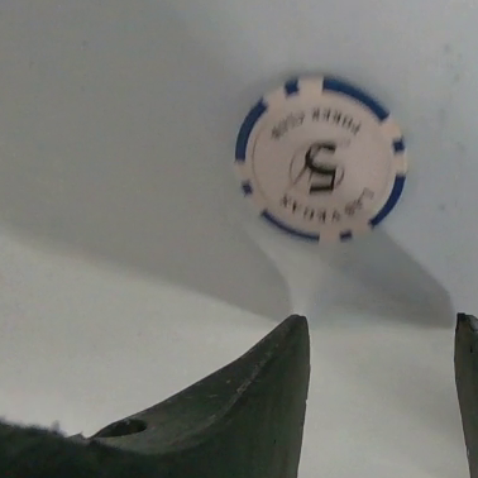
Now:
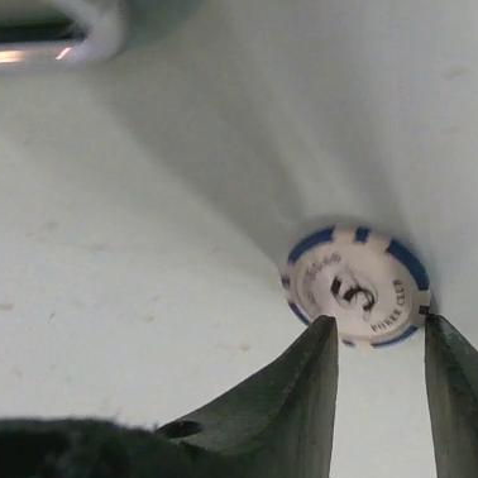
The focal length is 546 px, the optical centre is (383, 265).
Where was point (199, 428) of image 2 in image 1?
on the gripper
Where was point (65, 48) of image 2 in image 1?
out of view
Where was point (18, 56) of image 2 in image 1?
out of view
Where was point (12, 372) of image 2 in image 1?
out of view
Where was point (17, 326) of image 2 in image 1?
out of view
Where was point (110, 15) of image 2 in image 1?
out of view
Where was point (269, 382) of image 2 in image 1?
on the gripper
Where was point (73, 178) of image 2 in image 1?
out of view
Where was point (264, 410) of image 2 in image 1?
on the gripper
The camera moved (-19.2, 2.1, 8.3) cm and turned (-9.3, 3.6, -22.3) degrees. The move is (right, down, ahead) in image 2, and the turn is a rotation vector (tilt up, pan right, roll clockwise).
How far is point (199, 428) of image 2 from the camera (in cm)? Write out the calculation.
Same point in image 1: it moves with the camera, so can't triangulate
Depth by eye ≈ 7.3 cm
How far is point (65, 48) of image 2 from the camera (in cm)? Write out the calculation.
Same point in image 1: out of view, so can't triangulate
Depth by eye ≈ 10.8 cm
